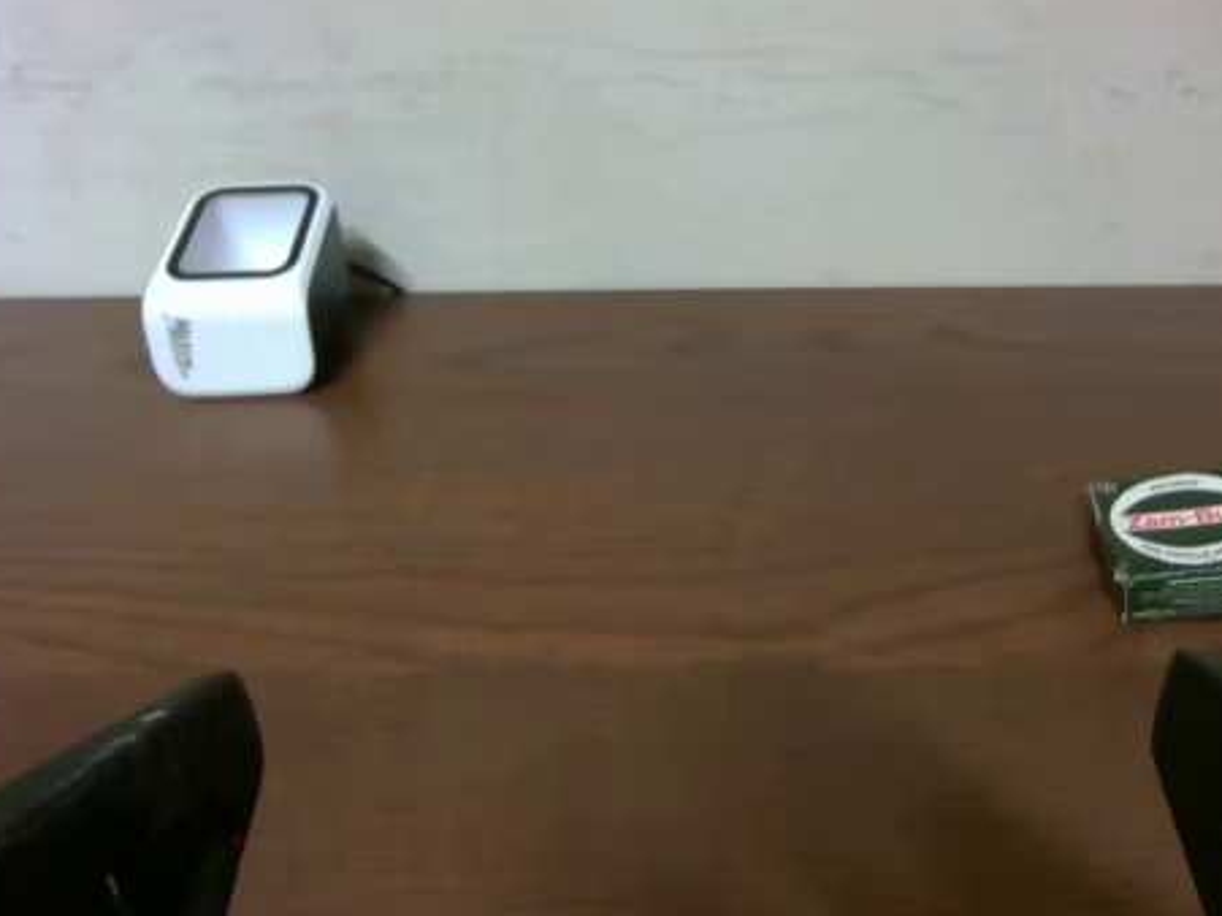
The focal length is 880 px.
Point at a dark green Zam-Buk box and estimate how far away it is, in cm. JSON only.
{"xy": [1201, 551], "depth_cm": 33.3}
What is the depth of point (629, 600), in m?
0.354
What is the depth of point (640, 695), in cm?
31.1
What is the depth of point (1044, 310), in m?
0.587
